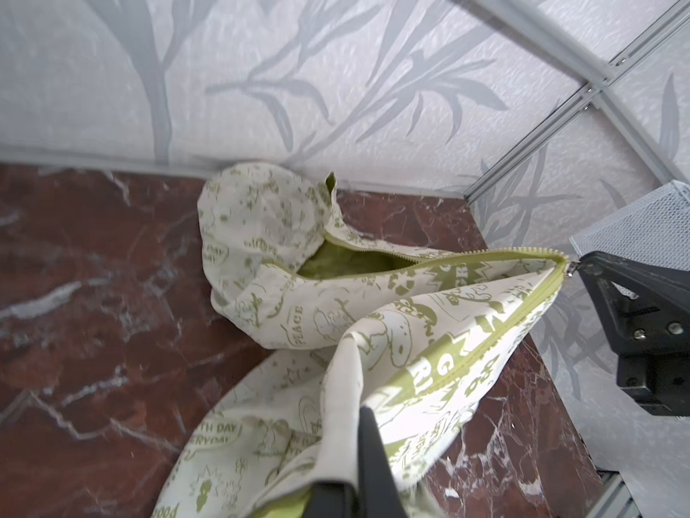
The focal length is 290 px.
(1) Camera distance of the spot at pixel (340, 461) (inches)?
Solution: The spot at pixel (340, 461) sits about 2.7 in away.
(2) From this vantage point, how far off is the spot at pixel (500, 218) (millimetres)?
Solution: About 843 mm.
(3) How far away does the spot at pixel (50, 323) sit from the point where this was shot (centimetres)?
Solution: 34.1 cm from the camera.
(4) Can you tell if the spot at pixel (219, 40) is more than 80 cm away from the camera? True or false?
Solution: False.
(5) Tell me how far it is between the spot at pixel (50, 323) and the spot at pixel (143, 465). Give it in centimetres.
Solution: Best guess: 18.2 cm.
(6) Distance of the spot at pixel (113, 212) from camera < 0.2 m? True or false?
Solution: False.
